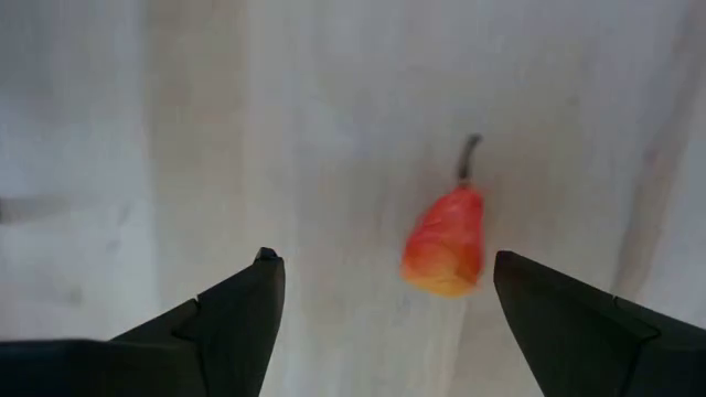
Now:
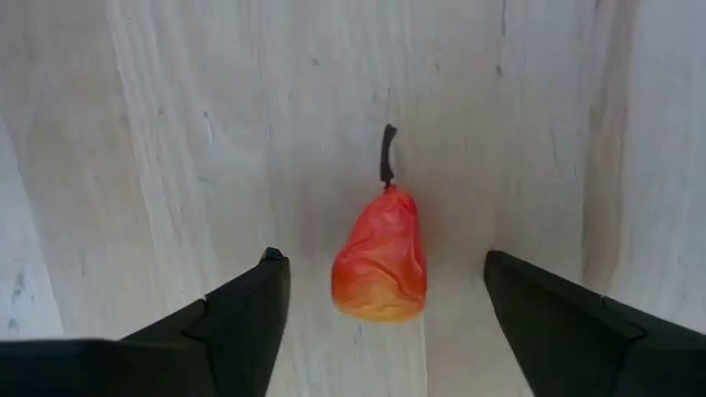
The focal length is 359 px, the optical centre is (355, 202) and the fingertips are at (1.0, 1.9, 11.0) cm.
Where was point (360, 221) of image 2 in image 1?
[433, 209]
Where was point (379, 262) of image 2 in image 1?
[444, 244]
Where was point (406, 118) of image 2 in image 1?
[488, 128]
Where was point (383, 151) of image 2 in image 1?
[463, 153]
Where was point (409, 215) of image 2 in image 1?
[479, 208]
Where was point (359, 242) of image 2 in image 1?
[430, 225]
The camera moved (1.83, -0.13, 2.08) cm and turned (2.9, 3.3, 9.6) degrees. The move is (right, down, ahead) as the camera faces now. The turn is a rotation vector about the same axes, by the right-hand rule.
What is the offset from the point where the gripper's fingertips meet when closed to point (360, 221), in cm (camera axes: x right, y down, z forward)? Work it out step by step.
Same point in image 1: (433, 209)
Lens distortion: small
Corrected for the turn = (433, 209) rotated by (-2.9, -3.3, -9.6) degrees = (413, 216)
Shift in x = 413 − 360 = 53 px
Pixels from centre = 413 − 355 = 58 px
Depth = (focal length × move right − pixels from centre × move ahead) ÷ shift = (359 × 1.83 − 58 × 2.08) ÷ 53 = (656.97 − 120.64) ÷ 53 = 536.33 ÷ 53 = 10.1 cm
Right of the camera = (x − centre x) × depth ÷ focal length = (360 − 355) × 10.1 ÷ 359 = 0.1 cm
Down from the camera = (y − centre y) × depth ÷ focal length = (221 − 202) × 10.1 ÷ 359 = 0.5 cm
From the fingertips = (right, down, depth) − fingertips = (0.1, 0.5, 10.1) − (1.0, 1.9, 11.0) = (-0.9, -1.4, -0.9) cm
Between the fingers? maybe
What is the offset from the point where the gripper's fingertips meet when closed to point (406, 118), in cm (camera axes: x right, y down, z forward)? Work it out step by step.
Same point in image 1: (488, 128)
Lens distortion: small
Corrected for the turn = (488, 128) rotated by (-2.9, -3.3, -9.6) degrees = (452, 129)
Shift in x = 452 − 406 = 46 px
Pixels from centre = 452 − 355 = 97 px
Depth = (focal length × move right − pixels from centre × move ahead) ÷ shift = (359 × 1.83 − 97 × 2.08) ÷ 46 = (656.97 − 201.76) ÷ 46 = 455.21 ÷ 46 = 9.9 cm
Right of the camera = (x − centre x) × depth ÷ focal length = (406 − 355) × 9.9 ÷ 359 = 1.4 cm
Down from the camera = (y − centre y) × depth ÷ focal length = (118 − 202) × 9.9 ÷ 359 = -2.3 cm
From the fingertips = (right, down, depth) − fingertips = (1.4, -2.3, 9.9) − (1.0, 1.9, 11.0) = (0.4, -4.2, -1.1) cm
Between the fingers? no
